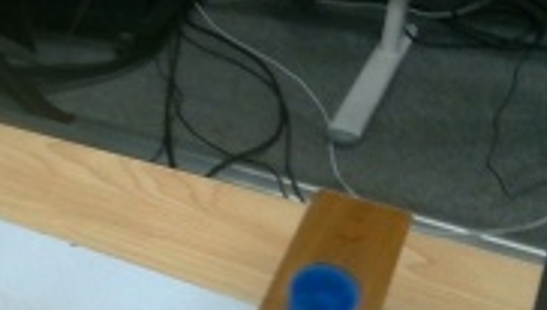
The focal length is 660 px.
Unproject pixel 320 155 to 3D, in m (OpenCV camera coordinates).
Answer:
(0.091, 0.003, 1.437)

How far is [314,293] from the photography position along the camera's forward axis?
16.0 centimetres

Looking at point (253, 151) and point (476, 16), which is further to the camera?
point (476, 16)

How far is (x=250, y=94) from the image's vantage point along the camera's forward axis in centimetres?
160.1

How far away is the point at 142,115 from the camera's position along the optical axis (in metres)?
1.53

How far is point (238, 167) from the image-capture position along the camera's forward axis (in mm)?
1401

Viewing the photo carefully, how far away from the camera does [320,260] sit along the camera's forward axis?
0.728 feet

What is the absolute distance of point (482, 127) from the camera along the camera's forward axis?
152.1 centimetres

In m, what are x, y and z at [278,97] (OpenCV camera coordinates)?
(0.003, -0.132, 1.595)

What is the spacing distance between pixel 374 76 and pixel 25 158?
4.114 feet

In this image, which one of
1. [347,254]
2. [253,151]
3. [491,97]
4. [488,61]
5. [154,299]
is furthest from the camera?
[488,61]

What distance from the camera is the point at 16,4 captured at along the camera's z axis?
1.45m

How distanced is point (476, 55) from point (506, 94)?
0.17 m

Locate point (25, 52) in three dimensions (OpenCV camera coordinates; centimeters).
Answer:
(-60.7, -25.4, 155.5)

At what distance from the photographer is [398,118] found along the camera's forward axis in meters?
1.54

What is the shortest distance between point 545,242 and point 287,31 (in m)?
0.87

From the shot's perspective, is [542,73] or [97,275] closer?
[97,275]

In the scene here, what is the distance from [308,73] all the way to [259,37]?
207 millimetres

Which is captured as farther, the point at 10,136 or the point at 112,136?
the point at 112,136

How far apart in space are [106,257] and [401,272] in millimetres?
156

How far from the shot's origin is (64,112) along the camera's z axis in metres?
1.51

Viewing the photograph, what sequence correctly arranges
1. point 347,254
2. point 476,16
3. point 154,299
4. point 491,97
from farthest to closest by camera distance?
point 476,16 > point 491,97 > point 154,299 > point 347,254

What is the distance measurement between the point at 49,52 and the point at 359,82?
76.0cm
